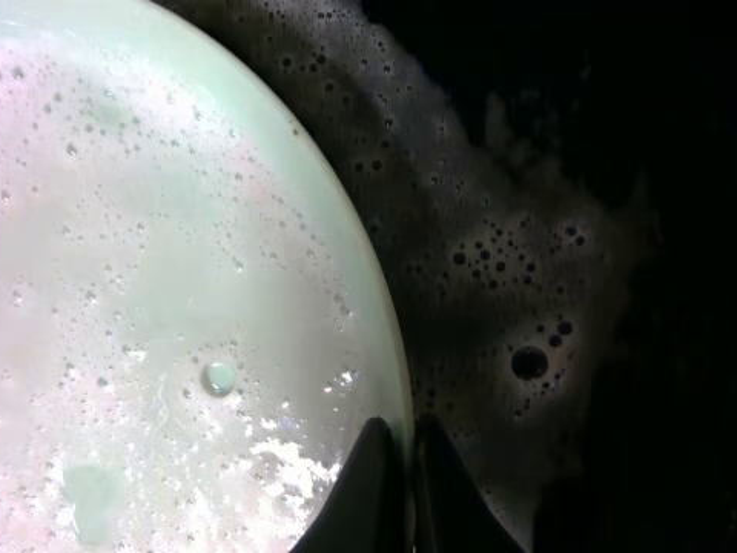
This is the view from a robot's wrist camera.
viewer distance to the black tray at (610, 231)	9.4 centimeters
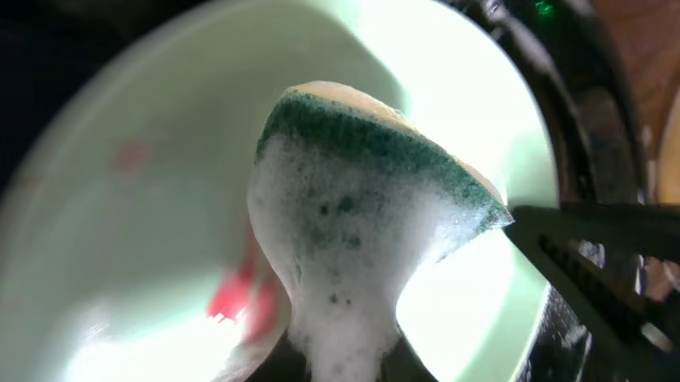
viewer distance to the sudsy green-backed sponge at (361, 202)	7.4 centimeters
